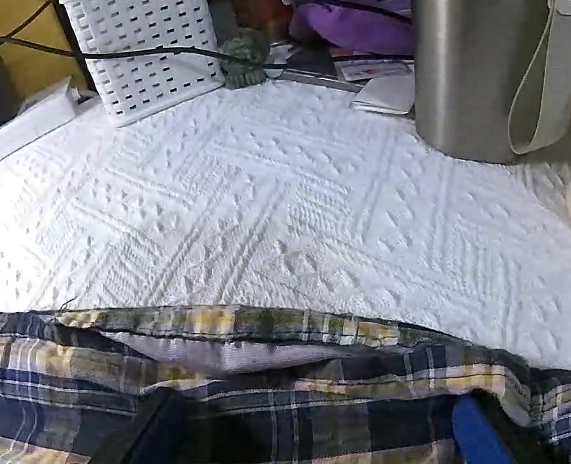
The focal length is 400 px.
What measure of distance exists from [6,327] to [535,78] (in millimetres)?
235

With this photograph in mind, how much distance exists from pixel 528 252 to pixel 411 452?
100 millimetres

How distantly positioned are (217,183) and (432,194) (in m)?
0.11

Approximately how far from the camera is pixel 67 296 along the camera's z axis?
16.7cm

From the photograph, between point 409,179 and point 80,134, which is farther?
point 80,134

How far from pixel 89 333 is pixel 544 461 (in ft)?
0.44

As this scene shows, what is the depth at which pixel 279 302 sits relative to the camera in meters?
0.15

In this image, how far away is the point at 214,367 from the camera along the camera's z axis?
111 millimetres

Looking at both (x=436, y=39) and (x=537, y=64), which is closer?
(x=537, y=64)

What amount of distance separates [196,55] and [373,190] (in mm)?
171

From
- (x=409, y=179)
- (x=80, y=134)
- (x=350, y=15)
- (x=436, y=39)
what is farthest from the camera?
(x=80, y=134)

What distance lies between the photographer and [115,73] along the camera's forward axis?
245 mm

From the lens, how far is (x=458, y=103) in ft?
0.56

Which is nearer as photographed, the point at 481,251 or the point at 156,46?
the point at 481,251

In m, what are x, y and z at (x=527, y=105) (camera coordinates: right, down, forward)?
(0.104, -0.060, 0.145)

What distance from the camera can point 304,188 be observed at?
18.9cm

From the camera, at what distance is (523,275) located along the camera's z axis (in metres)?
0.14

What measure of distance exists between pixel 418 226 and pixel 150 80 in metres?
0.21

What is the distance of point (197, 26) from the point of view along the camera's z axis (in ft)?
0.81

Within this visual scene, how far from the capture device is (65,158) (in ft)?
0.86

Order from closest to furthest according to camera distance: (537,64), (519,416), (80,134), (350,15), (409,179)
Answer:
(519,416) < (537,64) < (409,179) < (350,15) < (80,134)

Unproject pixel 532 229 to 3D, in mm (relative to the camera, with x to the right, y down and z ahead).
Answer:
(109, -4, 152)

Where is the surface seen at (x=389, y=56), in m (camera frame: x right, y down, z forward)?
(0.069, -0.124, 0.250)
